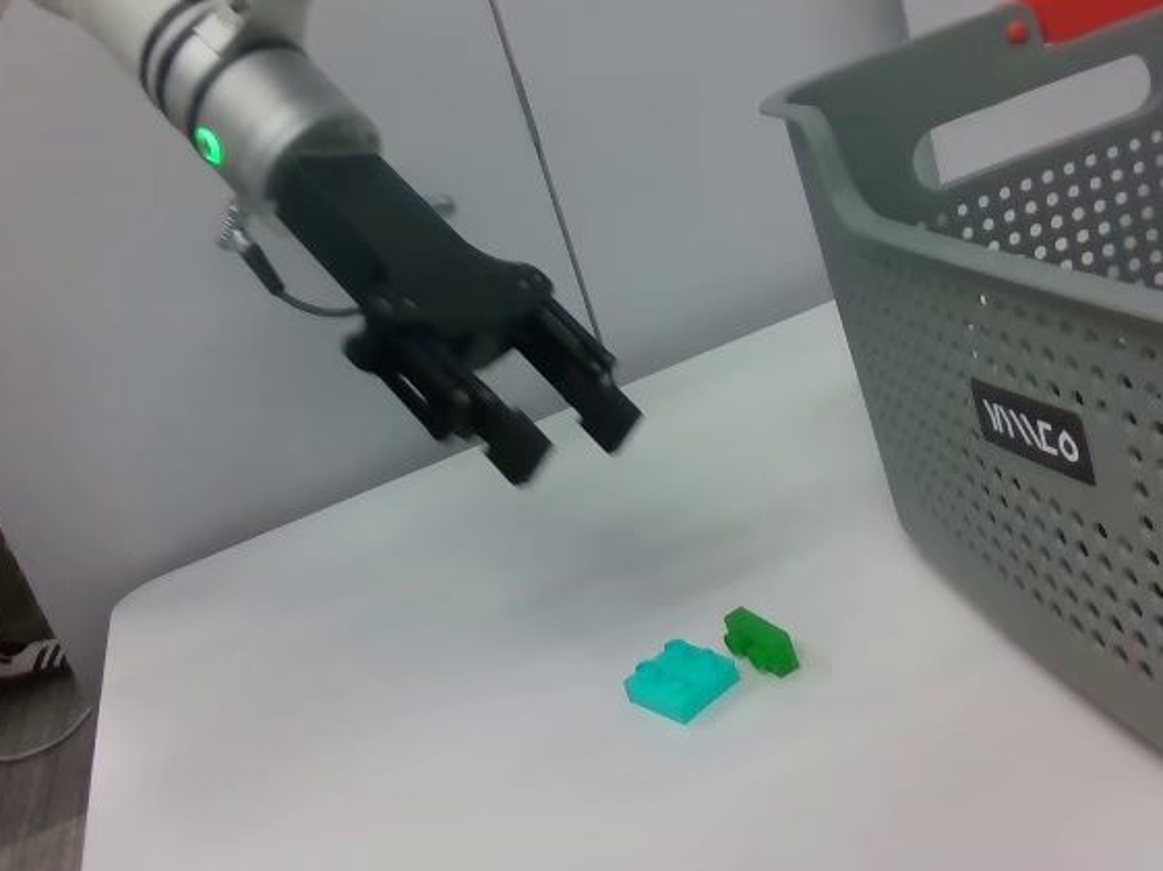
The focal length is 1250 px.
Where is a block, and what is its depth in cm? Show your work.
Location: (688, 675)
Endpoints: (646, 707), (713, 651)
Apparent size = sqrt((713 - 646)^2 + (707 - 651)^2) = 87 px
Real size: about 3.5 cm
Distance = focal length * real size / apparent size = 1250 * 3.5 / 87 = 50.3 cm
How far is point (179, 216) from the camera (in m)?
0.79
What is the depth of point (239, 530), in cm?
84.4
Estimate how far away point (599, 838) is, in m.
0.43
